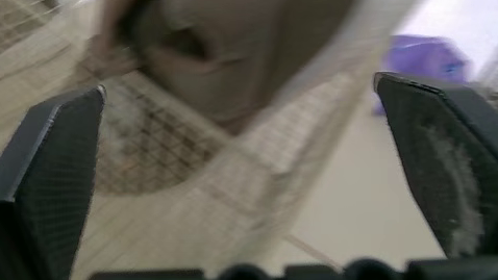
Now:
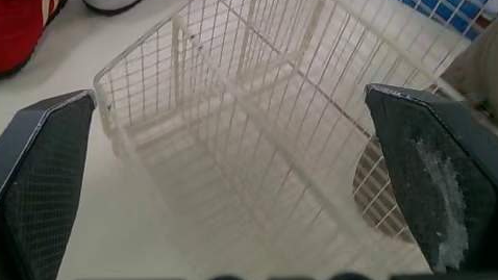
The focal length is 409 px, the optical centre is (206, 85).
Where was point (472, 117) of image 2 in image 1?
on the gripper
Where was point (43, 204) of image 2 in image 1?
on the gripper
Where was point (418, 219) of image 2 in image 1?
on the gripper
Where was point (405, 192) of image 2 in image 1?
on the gripper
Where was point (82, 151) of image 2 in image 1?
on the gripper
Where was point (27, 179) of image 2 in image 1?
on the gripper
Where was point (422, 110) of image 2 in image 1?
on the gripper
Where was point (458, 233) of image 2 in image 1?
on the gripper
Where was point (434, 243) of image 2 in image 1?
on the gripper
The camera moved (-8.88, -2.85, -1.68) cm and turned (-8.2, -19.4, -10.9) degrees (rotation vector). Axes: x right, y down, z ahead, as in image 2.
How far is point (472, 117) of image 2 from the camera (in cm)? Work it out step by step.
Match in image 1: it moves with the camera, so can't triangulate
Depth ≈ 7.2 cm
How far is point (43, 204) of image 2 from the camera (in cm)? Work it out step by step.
Match in image 1: it moves with the camera, so can't triangulate
Depth ≈ 7.0 cm
